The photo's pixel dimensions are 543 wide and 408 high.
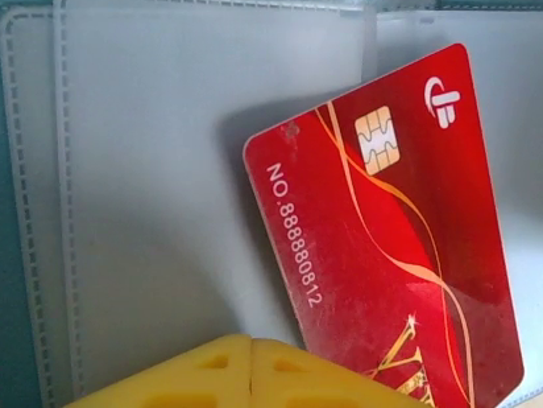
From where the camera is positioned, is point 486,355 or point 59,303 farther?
point 486,355

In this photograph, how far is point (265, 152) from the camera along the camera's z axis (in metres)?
0.08

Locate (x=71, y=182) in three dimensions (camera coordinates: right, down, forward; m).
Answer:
(-0.030, -0.003, 0.077)

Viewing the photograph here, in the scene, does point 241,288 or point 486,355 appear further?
point 486,355

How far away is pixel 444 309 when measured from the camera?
0.11m

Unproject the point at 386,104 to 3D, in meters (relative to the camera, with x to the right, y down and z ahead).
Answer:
(0.021, -0.018, 0.094)

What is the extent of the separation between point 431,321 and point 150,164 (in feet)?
0.22

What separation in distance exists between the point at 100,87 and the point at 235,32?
0.03 m

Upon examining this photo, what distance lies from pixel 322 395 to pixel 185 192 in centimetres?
3.7

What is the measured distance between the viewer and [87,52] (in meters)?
0.08

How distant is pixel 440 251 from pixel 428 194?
0.01 m

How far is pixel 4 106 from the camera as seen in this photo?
70 mm

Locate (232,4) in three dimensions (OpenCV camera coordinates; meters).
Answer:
(-0.007, -0.034, 0.086)

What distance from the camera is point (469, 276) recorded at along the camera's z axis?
11.4 cm

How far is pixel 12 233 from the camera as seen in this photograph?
7.4cm

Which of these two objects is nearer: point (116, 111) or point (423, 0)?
point (116, 111)

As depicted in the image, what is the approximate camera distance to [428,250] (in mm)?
105

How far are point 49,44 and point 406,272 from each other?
0.07 metres

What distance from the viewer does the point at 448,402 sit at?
0.12 m

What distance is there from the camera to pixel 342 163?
90 mm

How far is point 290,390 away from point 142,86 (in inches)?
1.98
